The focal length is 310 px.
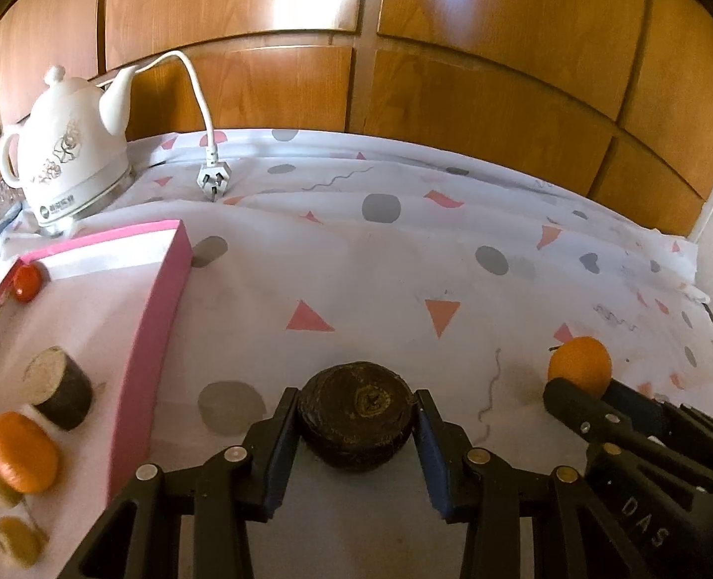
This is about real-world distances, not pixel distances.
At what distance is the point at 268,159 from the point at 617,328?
39.7cm

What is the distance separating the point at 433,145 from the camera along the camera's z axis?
35.4 cm

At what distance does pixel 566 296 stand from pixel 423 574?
22.9 cm

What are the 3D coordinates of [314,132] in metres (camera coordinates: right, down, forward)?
(-0.048, -0.181, 0.317)

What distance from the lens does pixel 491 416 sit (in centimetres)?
13.2

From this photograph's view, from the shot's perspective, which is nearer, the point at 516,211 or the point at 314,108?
the point at 516,211

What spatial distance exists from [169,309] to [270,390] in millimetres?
71

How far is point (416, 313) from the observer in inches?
6.99

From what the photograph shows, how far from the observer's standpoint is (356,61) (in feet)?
0.95

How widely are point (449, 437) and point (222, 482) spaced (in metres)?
0.06

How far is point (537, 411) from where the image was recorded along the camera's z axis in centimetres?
13.6

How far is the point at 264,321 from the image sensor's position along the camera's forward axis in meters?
0.15

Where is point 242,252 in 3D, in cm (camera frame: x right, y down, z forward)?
(-7.2, -2.4, 18.6)

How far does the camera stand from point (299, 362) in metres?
0.14

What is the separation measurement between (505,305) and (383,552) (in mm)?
170

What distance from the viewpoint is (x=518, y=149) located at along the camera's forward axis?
342 millimetres

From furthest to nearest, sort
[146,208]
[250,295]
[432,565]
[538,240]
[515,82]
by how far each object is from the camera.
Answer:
[515,82] → [538,240] → [146,208] → [250,295] → [432,565]

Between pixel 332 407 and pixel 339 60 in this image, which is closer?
pixel 332 407

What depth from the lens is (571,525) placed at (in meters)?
0.04

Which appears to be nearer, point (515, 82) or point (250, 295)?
point (250, 295)

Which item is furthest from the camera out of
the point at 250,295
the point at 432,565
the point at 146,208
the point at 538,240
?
the point at 538,240

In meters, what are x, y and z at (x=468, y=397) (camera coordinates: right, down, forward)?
(0.056, 0.053, 0.140)

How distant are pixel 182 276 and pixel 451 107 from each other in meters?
0.35
